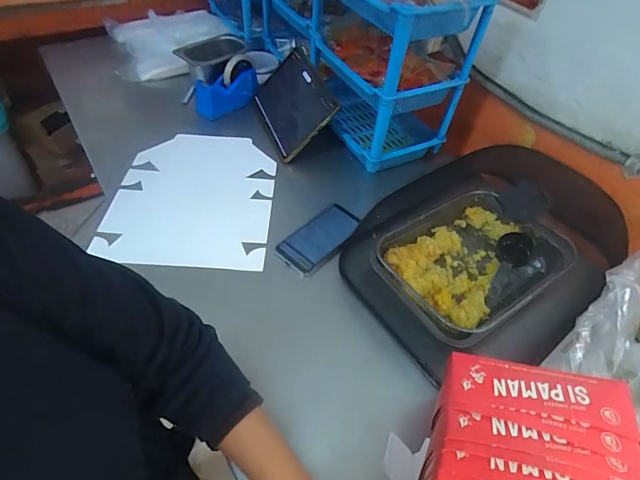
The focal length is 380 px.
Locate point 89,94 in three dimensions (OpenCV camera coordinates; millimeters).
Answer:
(-552, -349, 901)

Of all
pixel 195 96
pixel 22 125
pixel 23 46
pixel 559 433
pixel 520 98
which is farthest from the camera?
pixel 22 125

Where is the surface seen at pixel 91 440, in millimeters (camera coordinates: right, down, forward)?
(-141, 124, 233)

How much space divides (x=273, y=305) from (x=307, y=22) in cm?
66.6

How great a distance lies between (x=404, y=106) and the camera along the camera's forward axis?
711 mm

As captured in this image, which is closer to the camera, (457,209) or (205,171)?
(457,209)

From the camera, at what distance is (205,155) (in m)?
0.803

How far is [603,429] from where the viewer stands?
35.4cm

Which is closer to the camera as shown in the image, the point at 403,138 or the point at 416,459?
the point at 416,459

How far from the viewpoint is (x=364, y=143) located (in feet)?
2.887

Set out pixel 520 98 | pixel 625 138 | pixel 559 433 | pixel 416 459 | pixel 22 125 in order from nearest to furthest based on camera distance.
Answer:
pixel 559 433, pixel 416 459, pixel 625 138, pixel 520 98, pixel 22 125

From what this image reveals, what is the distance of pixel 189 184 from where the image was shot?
2.466 feet

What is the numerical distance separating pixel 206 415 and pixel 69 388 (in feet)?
0.453

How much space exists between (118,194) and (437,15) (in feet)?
2.094

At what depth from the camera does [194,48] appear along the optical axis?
3.103 ft

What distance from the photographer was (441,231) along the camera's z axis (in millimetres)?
673

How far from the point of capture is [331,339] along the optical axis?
0.601m

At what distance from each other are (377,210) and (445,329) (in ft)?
0.708

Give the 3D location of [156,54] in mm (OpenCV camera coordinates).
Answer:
(-446, -509, 1028)

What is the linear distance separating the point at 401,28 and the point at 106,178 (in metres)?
0.603

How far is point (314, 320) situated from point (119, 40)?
3.451 feet

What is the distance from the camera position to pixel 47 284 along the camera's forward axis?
22.8 centimetres

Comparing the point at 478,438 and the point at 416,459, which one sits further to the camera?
the point at 416,459
